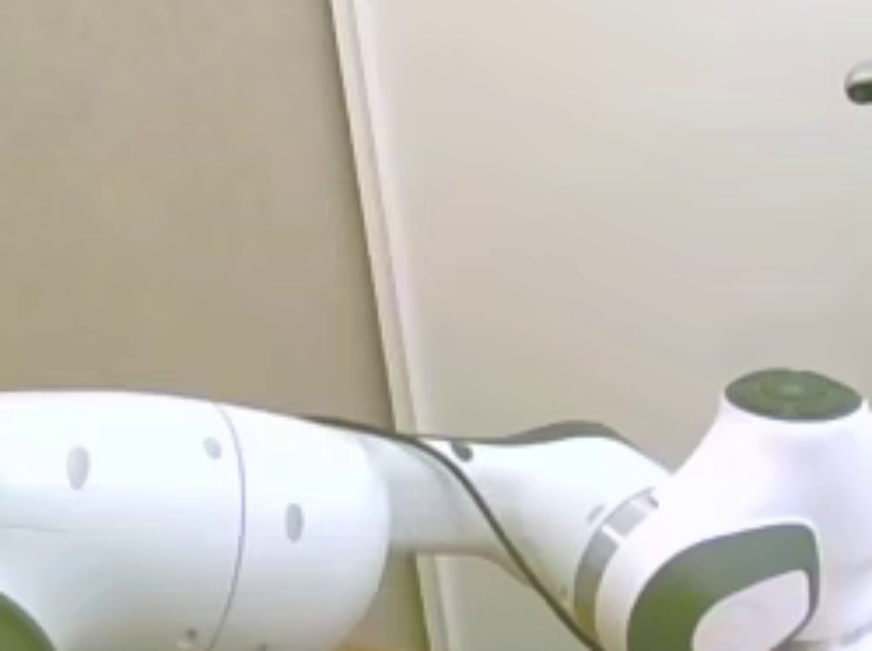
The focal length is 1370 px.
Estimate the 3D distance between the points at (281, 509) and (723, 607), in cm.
23.6
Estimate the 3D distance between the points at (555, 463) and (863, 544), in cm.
16.2
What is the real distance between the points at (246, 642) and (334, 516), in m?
0.057
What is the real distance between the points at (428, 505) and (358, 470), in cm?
14.5
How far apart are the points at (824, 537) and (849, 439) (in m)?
0.051
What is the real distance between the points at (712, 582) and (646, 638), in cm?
4.1
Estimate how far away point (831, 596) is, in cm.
70.3
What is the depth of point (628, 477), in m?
0.696
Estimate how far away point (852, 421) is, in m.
0.669
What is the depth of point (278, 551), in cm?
50.0
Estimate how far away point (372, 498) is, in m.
0.534
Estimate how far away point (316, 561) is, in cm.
51.1
